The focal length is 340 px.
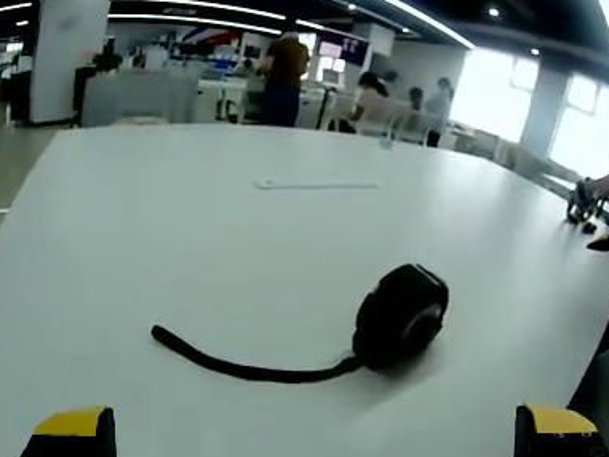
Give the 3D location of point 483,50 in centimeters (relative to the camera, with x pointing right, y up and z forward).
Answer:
(311.5, 326.7, 485.6)

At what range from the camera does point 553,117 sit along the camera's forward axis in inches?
156.46

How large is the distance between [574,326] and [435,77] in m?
6.428

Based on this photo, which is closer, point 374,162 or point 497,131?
point 374,162

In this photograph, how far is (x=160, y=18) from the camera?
5.014 meters

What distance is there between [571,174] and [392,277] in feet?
17.343

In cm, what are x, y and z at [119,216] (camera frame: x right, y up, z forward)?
(-26.9, 2.0, 43.9)

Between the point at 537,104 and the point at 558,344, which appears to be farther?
the point at 537,104

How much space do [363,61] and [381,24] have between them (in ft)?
9.518

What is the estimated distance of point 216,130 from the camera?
1.043 meters

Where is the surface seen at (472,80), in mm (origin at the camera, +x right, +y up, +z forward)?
(2942, 2711, 5139)

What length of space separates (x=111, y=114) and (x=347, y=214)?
990 mm

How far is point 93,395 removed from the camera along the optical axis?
19.6 cm

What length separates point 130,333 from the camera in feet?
0.858

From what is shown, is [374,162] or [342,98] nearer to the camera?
[374,162]

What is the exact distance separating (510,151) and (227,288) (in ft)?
18.016

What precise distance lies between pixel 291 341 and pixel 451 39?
663.7 cm

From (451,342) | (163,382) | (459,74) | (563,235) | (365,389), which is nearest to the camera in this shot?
(163,382)

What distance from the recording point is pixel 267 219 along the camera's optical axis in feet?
1.683

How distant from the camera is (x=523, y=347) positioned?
0.330 metres

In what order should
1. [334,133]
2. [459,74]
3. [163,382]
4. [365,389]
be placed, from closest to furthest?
[163,382] → [365,389] → [334,133] → [459,74]

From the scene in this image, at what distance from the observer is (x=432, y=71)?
225.39 inches

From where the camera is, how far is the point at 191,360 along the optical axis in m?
0.252
